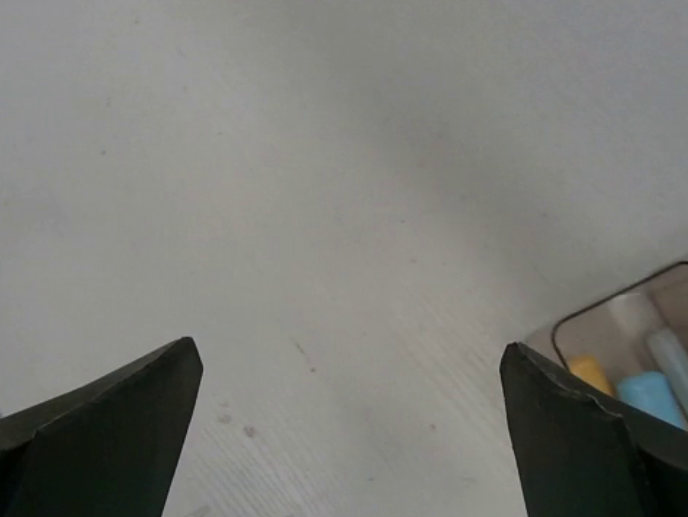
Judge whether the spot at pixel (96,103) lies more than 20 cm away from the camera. yes
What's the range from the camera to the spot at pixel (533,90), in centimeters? 34.2
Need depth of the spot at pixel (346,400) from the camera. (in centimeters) 30.8
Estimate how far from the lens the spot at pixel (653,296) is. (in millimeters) 305
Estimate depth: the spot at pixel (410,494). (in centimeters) 29.3
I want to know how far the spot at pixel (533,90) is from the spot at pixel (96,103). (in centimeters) 26.8
